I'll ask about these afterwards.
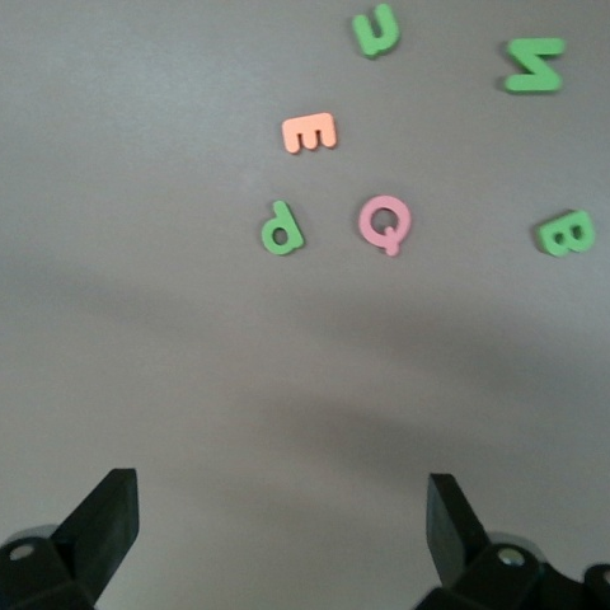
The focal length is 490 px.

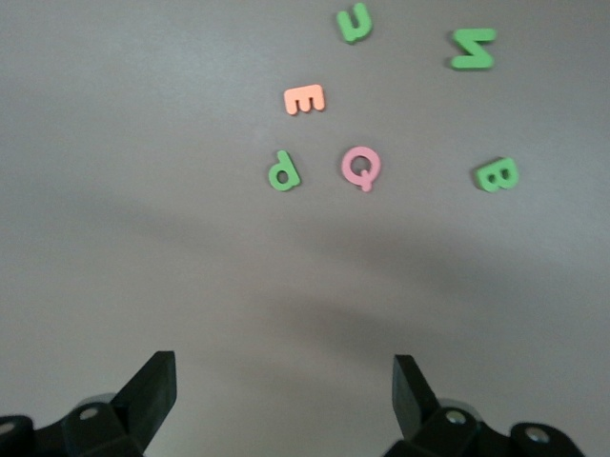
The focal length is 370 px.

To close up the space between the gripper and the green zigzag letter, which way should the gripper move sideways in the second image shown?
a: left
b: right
b
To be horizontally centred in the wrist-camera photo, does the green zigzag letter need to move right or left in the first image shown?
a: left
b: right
a
